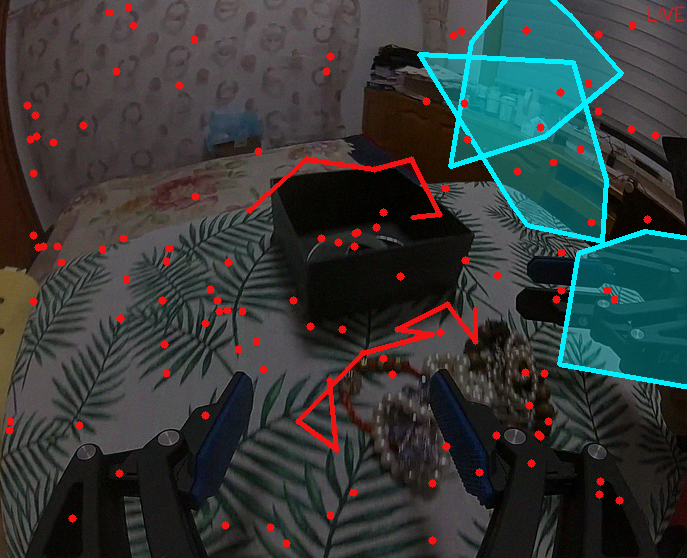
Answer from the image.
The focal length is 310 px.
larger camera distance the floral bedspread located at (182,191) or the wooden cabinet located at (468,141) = wooden cabinet
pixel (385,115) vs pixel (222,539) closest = pixel (222,539)
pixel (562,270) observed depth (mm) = 160
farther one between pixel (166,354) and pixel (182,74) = pixel (182,74)
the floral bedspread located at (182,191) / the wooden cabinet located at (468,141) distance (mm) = 1352
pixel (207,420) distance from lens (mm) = 80
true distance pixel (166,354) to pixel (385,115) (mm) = 2144
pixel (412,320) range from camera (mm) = 221
